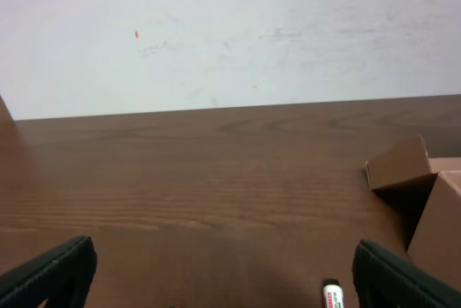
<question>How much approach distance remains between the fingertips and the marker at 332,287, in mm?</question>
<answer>Around 94 mm to go.</answer>
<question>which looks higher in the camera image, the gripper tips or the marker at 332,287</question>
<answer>In the camera image, the gripper tips appear higher than the marker at 332,287.</answer>
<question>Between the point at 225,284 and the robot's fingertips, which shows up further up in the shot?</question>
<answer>In the shot, the robot's fingertips appear further up.</answer>
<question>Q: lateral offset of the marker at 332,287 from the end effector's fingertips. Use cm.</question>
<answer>9.7 cm right, roughly.</answer>
